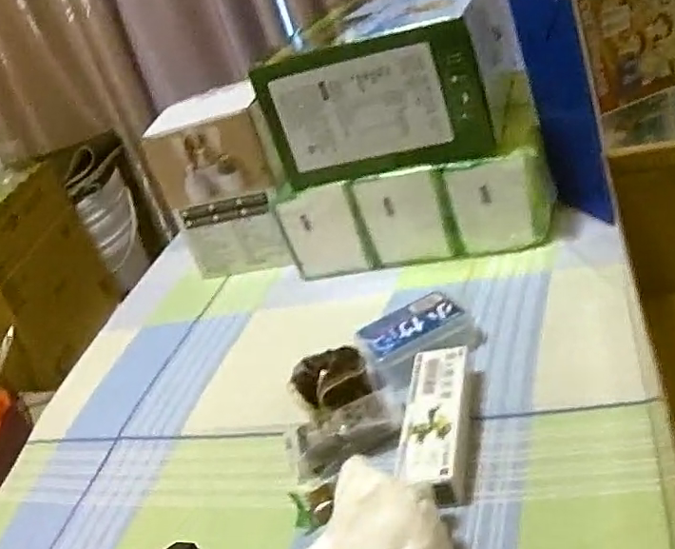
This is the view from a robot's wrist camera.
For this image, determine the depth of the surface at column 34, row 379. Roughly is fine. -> 137 cm
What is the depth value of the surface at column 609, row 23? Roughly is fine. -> 56 cm
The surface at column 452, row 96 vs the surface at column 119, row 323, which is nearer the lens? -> the surface at column 452, row 96
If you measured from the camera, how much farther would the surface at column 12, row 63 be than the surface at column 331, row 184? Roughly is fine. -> 125 cm
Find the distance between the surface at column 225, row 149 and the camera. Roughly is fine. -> 72 cm
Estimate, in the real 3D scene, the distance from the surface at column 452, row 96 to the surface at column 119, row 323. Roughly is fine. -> 46 cm
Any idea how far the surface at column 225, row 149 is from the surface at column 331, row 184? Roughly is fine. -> 13 cm
